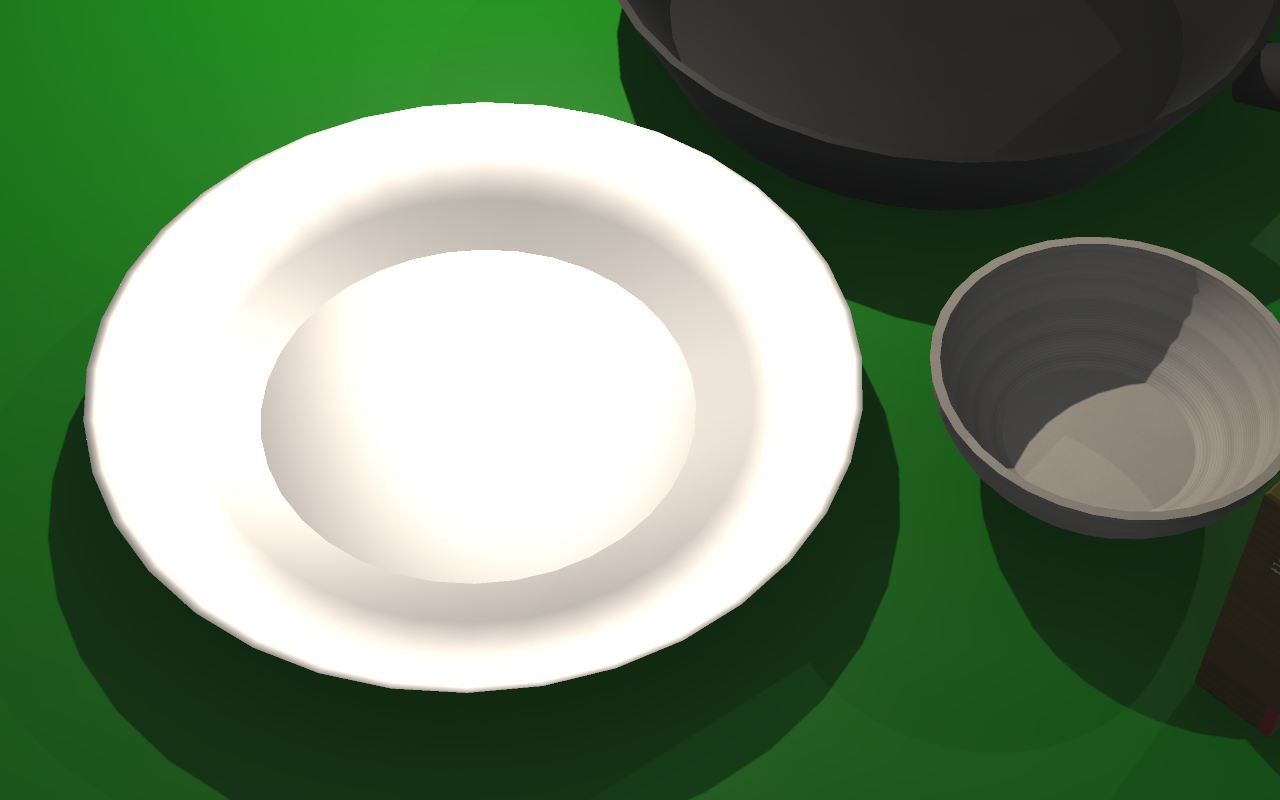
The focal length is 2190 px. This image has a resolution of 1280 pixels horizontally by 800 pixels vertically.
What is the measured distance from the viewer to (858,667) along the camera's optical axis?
61.7 centimetres

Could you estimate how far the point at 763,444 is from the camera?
65.3cm

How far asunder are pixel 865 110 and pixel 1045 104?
0.063 meters

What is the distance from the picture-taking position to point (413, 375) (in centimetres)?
68.0

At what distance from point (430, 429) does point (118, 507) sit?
3.86 inches

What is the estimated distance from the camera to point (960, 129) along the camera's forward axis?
2.478 feet

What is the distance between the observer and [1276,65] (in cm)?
71.8

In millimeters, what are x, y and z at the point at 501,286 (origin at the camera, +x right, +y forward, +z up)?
(-45, 705, 37)

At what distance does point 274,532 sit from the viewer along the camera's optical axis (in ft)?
2.086

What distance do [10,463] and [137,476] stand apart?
5.3 centimetres

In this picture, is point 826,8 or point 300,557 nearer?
point 300,557

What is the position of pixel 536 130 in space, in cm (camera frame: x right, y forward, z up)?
(-3.4, 72.8, 9.0)

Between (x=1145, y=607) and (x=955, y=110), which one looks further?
(x=955, y=110)

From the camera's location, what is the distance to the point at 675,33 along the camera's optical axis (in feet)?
2.579

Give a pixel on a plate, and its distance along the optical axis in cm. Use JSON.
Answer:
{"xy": [473, 397], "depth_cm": 67.4}

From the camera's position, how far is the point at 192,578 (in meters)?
0.608

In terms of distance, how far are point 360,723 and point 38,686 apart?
9.1 cm
